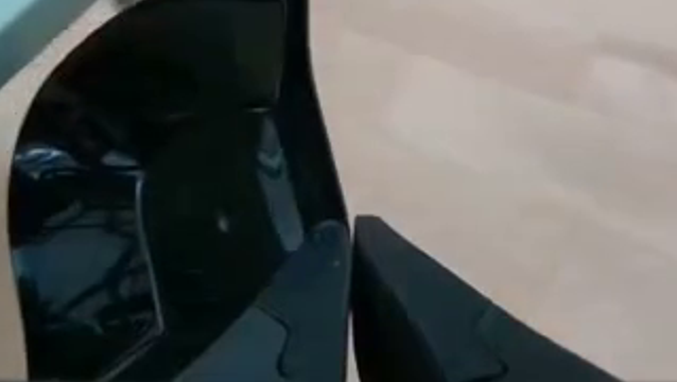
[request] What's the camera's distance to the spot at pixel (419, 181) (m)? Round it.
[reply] About 0.27 m from the camera.
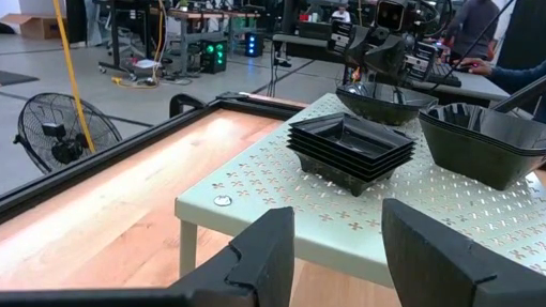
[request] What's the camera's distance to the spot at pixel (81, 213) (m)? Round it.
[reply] About 0.40 m from the camera.
